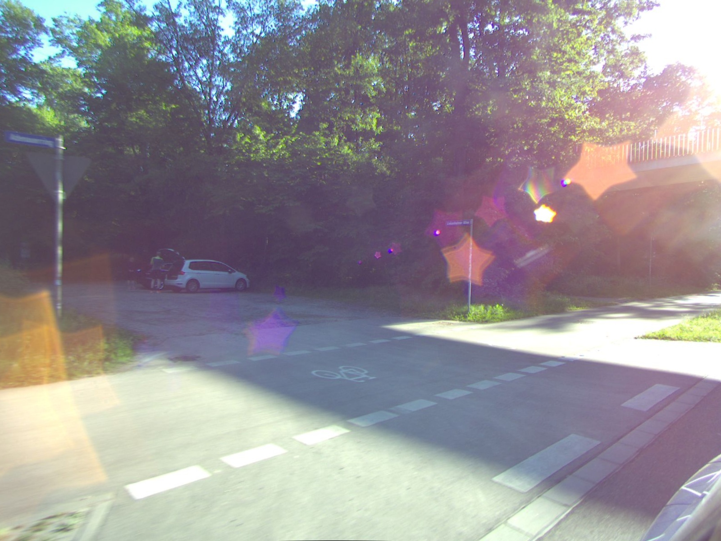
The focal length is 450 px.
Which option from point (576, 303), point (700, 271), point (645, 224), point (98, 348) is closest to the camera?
point (98, 348)

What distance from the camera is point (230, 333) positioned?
31.0ft

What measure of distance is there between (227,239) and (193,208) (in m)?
3.65

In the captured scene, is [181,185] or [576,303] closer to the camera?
[576,303]

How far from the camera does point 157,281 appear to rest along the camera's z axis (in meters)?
20.0

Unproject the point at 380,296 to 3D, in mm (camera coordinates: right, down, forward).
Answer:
(717, 970, 17078)

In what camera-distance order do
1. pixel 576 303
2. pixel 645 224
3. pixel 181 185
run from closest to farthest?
pixel 576 303 → pixel 181 185 → pixel 645 224

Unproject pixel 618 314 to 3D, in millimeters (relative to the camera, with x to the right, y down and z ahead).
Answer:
(8327, 1375, 14999)

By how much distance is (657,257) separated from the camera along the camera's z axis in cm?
3205

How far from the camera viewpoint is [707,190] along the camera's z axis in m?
33.0

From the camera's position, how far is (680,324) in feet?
40.1

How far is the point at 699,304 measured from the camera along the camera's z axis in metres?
19.9

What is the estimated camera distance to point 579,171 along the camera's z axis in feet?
69.4

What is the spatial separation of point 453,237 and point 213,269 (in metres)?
11.4

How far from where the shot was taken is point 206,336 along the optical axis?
9.07 meters

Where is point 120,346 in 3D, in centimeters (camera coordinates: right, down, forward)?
(-384, 117, 696)

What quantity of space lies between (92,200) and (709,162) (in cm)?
3684

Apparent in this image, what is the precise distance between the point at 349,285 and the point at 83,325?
12.9 meters

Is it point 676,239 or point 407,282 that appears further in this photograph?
point 676,239

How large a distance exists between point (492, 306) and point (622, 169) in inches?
417

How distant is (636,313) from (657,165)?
24.0 feet

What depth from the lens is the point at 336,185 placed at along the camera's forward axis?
23.6m

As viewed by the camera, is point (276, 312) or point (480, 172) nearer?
point (276, 312)
